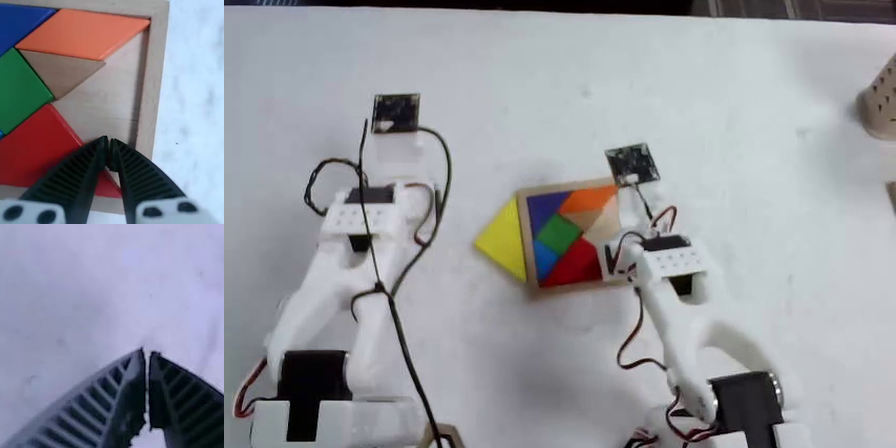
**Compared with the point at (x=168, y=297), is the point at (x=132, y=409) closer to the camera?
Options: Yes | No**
Yes

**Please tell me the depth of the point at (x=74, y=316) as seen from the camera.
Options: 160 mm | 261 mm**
160 mm

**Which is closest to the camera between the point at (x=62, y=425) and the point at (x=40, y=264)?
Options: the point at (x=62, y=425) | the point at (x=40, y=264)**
the point at (x=62, y=425)

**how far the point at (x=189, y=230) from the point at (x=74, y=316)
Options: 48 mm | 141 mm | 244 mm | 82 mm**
48 mm

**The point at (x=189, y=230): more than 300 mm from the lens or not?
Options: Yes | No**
No

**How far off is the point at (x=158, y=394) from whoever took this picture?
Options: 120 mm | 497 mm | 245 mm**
120 mm

